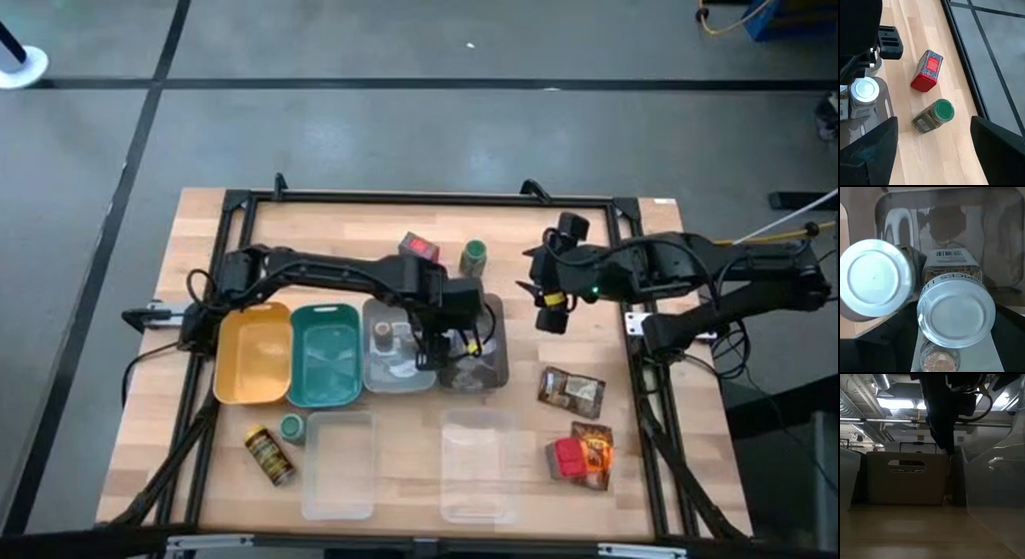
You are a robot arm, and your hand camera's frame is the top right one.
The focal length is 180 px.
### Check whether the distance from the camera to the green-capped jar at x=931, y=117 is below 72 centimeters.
Yes.

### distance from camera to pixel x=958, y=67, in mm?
552

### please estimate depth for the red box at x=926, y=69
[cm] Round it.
41

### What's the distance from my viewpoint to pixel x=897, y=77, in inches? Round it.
17

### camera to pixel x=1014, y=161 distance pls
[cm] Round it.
7

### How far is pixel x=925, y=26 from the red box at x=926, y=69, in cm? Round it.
21

